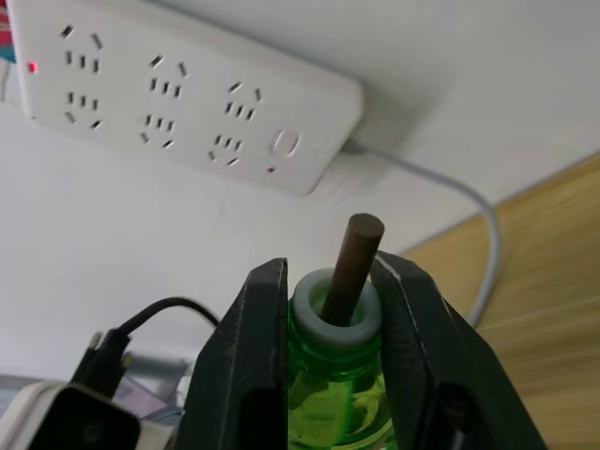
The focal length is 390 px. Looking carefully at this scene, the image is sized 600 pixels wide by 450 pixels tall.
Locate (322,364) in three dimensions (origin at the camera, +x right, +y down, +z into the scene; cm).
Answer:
(0.5, 3.0, 8.3)

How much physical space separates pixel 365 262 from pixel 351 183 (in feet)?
0.88

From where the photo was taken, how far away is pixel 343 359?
82mm

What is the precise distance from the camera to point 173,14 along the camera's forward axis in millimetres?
188

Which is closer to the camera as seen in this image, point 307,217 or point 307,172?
point 307,172

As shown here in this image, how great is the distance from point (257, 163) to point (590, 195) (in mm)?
258

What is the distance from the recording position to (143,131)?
0.23 m

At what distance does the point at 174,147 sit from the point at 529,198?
298mm

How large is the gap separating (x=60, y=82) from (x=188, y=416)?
0.21 m

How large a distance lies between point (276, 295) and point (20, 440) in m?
0.11

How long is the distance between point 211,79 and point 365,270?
163 millimetres

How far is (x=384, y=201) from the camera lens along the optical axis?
365 millimetres

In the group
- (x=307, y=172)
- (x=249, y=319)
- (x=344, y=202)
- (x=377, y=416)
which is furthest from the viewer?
(x=344, y=202)

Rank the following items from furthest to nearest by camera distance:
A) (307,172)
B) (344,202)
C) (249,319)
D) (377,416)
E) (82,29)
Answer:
(344,202), (307,172), (82,29), (377,416), (249,319)

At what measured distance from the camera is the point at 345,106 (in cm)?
21.7

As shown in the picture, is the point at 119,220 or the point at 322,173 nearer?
the point at 322,173

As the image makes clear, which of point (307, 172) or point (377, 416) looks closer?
point (377, 416)

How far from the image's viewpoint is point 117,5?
6.92 inches

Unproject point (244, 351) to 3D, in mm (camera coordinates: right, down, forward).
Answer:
(-9, 21, 65)

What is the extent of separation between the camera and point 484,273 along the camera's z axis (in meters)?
0.35

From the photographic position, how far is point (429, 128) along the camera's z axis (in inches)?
11.24

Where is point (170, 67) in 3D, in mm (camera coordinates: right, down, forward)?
(-67, -81, 198)

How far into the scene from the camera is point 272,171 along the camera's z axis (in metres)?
0.26
